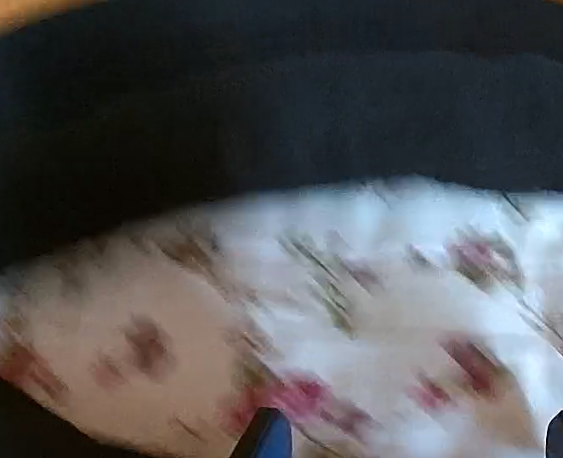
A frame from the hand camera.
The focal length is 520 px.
estimated depth of the spot at (188, 139) = 0.186m
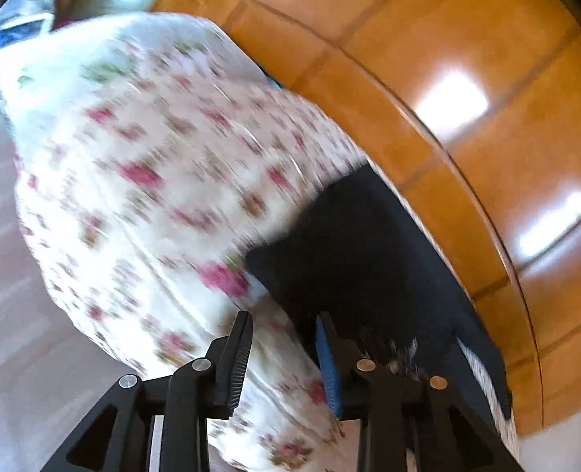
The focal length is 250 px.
estimated depth of the spot at (255, 118) = 0.273m
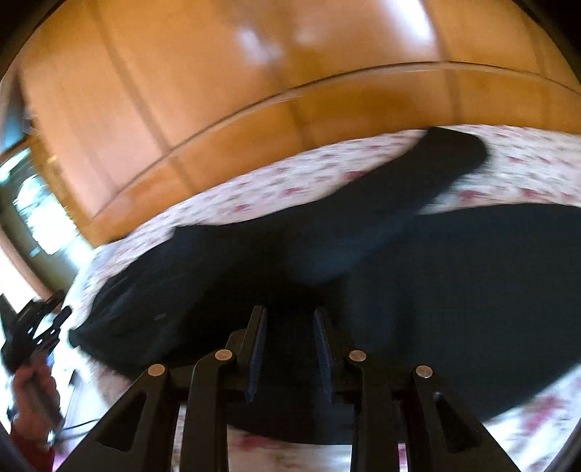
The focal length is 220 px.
estimated depth of the spot at (313, 192) = 0.306m
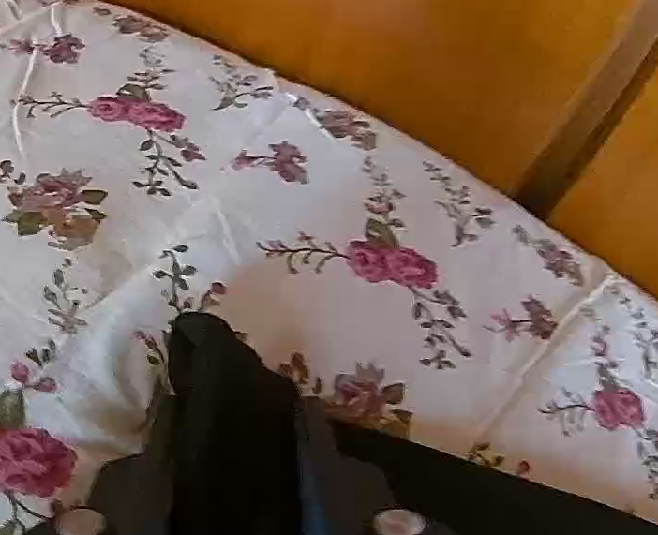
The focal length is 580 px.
estimated depth of the spot at (455, 513) = 0.129m
